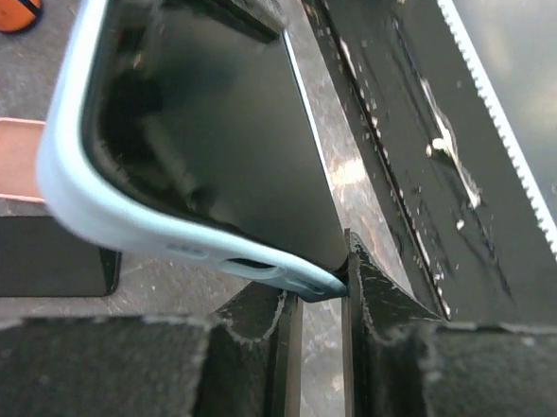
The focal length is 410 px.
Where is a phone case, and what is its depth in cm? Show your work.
Position in the image: (3, 173)
Endpoints: (5, 198), (14, 119)
Span in pixels = √((14 - 5)² + (198 - 119)²) = 80 px
Physical span ≈ 7.7 cm
Depth = focal length × physical span / span in pixels = 410 × 7.7 / 80 = 39.5 cm
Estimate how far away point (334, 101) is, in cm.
40.6
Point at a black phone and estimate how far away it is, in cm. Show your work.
Position in the image: (20, 258)
Endpoints: (34, 217), (34, 296)
Span in pixels = 296 - 217 = 79 px
Physical span ≈ 7.1 cm
Depth = focal length × physical span / span in pixels = 410 × 7.1 / 79 = 36.8 cm
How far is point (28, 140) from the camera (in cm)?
38.6
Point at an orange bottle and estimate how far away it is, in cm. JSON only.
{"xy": [3, 3], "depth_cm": 37.3}
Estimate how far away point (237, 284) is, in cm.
36.7
